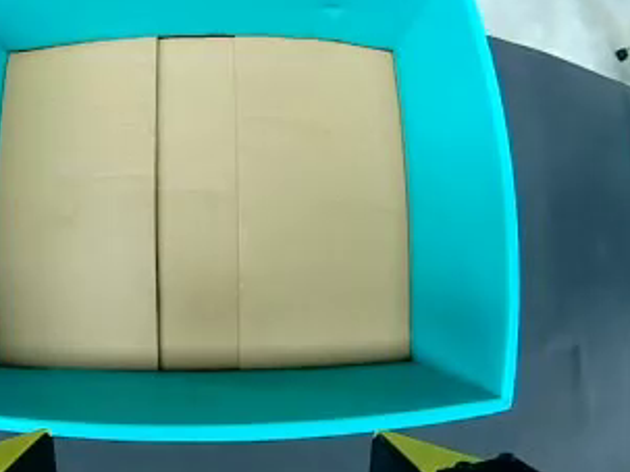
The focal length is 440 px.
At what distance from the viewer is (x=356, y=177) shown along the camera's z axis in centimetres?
36.9

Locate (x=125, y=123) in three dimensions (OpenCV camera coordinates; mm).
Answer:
(-149, -94, 325)

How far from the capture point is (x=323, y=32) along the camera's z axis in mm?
360

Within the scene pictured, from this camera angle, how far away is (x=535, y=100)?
1.420 feet

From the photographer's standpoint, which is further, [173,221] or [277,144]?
[277,144]

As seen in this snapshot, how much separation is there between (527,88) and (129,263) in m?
0.442

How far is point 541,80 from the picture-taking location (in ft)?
1.443

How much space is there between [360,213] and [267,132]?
10.1 centimetres

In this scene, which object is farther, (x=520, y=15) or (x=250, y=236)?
(x=520, y=15)

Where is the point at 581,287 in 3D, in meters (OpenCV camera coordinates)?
(0.303, 0.049, 0.426)

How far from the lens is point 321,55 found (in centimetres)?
37.1

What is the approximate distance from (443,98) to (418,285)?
150mm

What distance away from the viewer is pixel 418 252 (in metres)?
0.360

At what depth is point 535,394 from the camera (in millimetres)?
402

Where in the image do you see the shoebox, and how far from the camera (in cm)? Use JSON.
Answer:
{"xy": [468, 179], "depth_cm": 28.5}

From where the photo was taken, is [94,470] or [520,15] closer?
[94,470]

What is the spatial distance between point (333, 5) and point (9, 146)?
0.294 metres

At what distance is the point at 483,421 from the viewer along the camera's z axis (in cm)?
38.4
